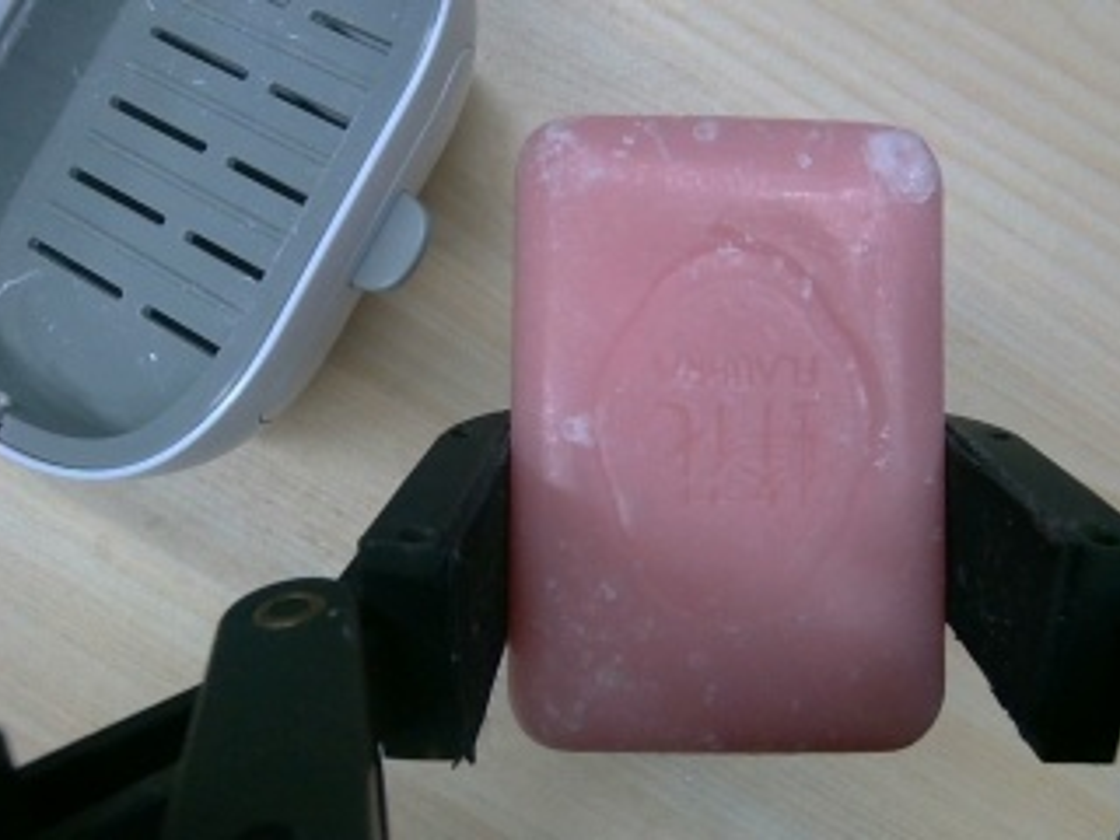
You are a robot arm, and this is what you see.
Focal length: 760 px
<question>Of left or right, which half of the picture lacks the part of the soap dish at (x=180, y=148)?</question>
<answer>right</answer>
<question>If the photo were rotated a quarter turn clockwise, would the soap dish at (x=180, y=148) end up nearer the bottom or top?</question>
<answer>top</answer>
